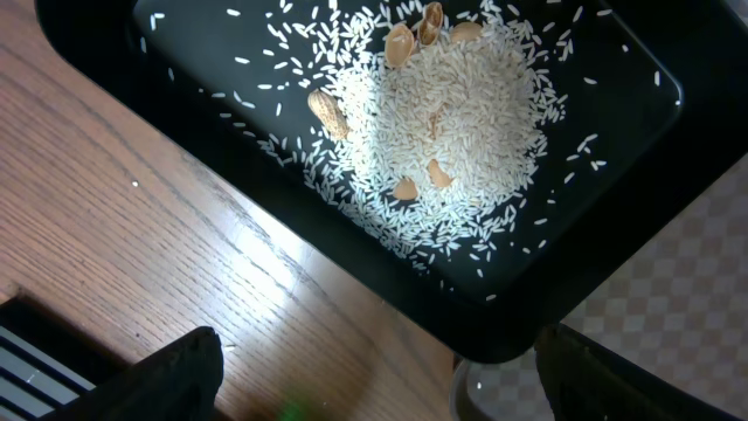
offset fingertips→the black tray located at x=679, y=144, gripper frame, all three axes
Answer:
156 mm to the right, 18 mm up, 118 mm forward
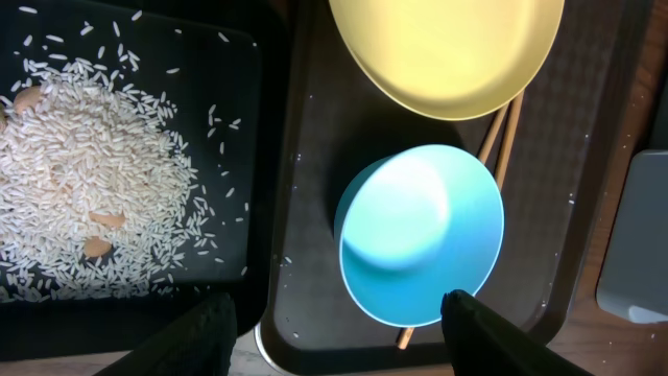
offset fingertips→the black tray located at x=235, y=77, gripper frame, all three axes
Answer:
61 mm to the left, 43 mm up, 141 mm forward
